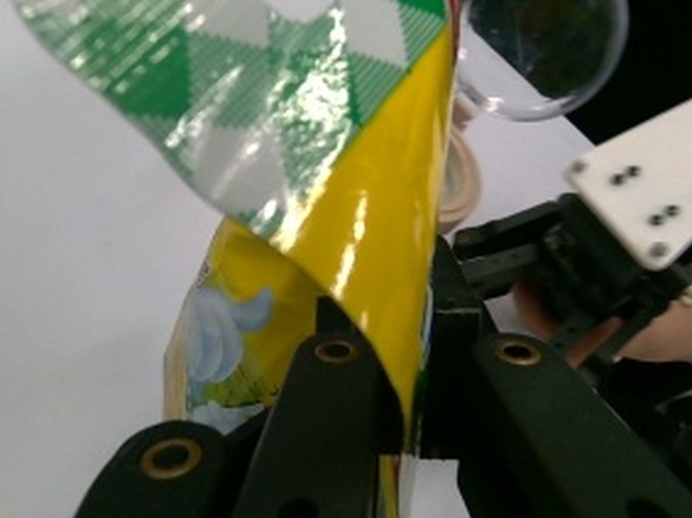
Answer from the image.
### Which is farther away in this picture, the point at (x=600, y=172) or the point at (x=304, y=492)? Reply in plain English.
Between the point at (x=600, y=172) and the point at (x=304, y=492), the more distant from the lens is the point at (x=600, y=172).

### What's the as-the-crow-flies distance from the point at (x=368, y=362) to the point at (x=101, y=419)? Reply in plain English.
Straight-line distance, the point at (x=368, y=362) to the point at (x=101, y=419): 7.4 in.

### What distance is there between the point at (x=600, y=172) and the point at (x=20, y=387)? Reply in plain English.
The real-world distance between the point at (x=600, y=172) and the point at (x=20, y=387) is approximately 9.9 in.

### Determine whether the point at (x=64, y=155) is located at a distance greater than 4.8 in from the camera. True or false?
true

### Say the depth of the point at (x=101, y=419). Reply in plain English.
Measured from the camera, the point at (x=101, y=419) is 8.7 in away.

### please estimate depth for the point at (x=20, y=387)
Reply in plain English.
The point at (x=20, y=387) sits 8.3 in from the camera.

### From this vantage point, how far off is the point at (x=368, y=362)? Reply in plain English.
The point at (x=368, y=362) appears at a camera distance of 3.0 in.

